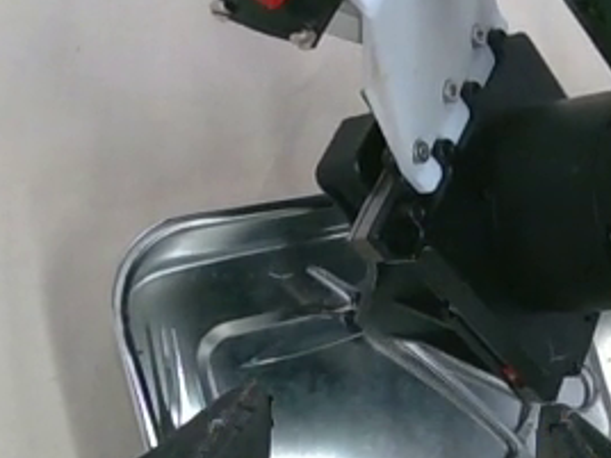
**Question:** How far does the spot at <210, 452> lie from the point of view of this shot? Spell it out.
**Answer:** eleven centimetres

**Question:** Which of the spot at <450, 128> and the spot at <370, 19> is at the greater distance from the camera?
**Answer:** the spot at <450, 128>

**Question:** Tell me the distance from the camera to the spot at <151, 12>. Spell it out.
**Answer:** thirty-five centimetres

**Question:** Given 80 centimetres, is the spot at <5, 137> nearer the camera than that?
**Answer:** yep

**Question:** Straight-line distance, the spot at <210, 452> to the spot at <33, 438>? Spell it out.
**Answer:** twenty centimetres

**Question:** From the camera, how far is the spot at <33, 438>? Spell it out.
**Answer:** thirty centimetres

